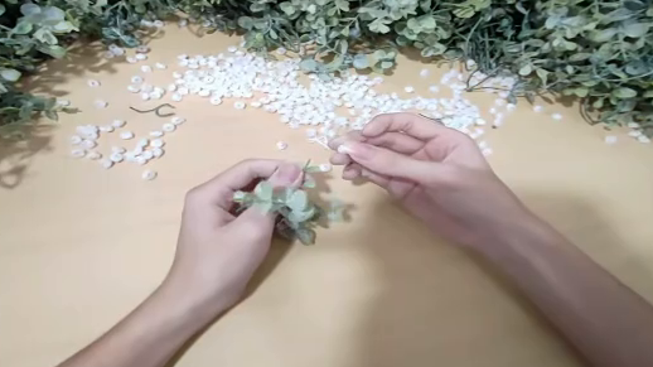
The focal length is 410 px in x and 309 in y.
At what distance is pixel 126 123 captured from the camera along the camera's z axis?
0.33 meters

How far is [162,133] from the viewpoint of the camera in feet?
1.07

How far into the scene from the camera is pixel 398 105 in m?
0.37

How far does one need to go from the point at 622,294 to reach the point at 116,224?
32.2 cm

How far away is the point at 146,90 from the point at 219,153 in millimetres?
107

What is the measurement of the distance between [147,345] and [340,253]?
0.14 meters

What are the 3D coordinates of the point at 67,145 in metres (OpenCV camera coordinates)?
(-0.209, -0.042, 0.312)

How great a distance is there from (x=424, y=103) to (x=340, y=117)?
3.30 inches

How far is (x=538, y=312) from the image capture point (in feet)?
0.95

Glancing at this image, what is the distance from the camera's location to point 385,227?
1.035ft

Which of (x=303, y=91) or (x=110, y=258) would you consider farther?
(x=303, y=91)

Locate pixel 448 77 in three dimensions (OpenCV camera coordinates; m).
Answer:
(0.118, -0.141, 0.393)

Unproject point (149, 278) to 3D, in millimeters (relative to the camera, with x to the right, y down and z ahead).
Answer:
(-118, 80, 277)

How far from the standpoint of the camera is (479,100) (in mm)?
385

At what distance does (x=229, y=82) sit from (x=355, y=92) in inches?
4.61

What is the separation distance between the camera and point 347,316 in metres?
0.29

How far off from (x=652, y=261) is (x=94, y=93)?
48.3 cm

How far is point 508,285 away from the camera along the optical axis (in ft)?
0.96

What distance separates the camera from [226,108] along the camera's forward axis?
34.4 cm
